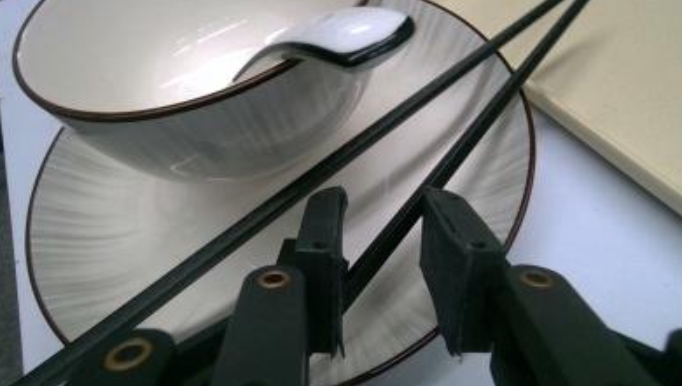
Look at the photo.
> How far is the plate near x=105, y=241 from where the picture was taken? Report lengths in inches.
5.8 in
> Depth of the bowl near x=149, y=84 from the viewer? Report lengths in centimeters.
15.0 cm
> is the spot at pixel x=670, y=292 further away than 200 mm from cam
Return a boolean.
false
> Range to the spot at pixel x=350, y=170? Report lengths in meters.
0.155 m
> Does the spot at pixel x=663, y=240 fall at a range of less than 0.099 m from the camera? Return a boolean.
false
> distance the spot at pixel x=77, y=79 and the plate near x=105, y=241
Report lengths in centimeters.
6.0 cm
